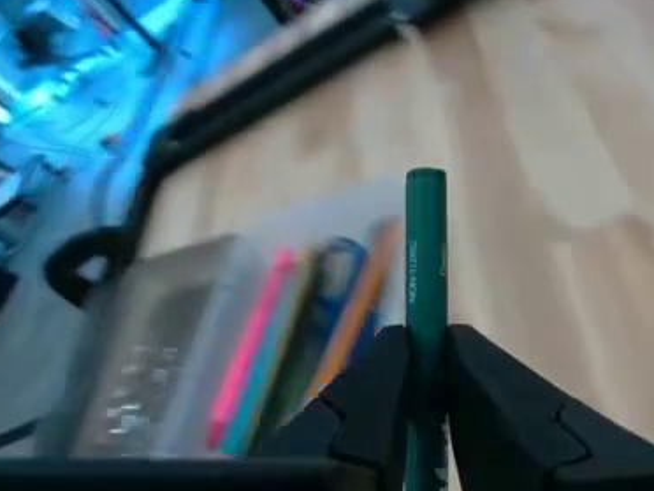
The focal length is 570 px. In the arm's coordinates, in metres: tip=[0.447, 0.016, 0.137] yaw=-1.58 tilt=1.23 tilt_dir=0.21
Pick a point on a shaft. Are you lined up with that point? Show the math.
Shaft: at (424, 314)
Where the gripper would land if it went straight down: (431, 354)
Error right in the picture ≈ 0.005 m
Error up in the picture ≈ -0.002 m
Picture right, in the arm's axes = (cos(yaw), sin(yaw)) = (cos(-1.58), sin(-1.58)) = (-0.009, -1.000)
Picture up, in the arm's axes = (-sin(yaw), cos(yaw)) = (1.000, -0.009)
Move = error right * picture right + error up * picture up = 0.005 * (-0.009, -1.000) + (-0.002) * (1.000, -0.009) = (-0.002, -0.005) m
New position = tip + move = (0.447, 0.016) + (-0.002, -0.005) = (0.445, 0.011) m
Distance to move = sqrt((-0.002)^2 + (-0.005)^2) = 0.005 m
Lined up (within 0.02 m)? 0.005 < 0.02, so yes
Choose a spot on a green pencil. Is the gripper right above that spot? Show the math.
Green pencil: at (424, 234)
Where the gripper would land if it went straight down: (431, 354)
Error right in the picture ≈ 0.010 m
Error up in the picture ≈ 0.007 m
Picture right, in the arm's axes = (cos(yaw), sin(yaw)) = (cos(-1.58), sin(-1.58)) = (-0.009, -1.000)
Picture up, in the arm's axes = (-sin(yaw), cos(yaw)) = (1.000, -0.009)
Move = error right * picture right + error up * picture up = 0.010 * (-0.009, -1.000) + 0.007 * (1.000, -0.009) = (0.007, -0.010) m
New position = tip + move = (0.447, 0.016) + (0.007, -0.010) = (0.454, 0.006) m
Distance to move = sqrt(0.007^2 + (-0.010)^2) = 0.012 m
Lined up (within 0.02 m)? 0.012 < 0.02, so yes
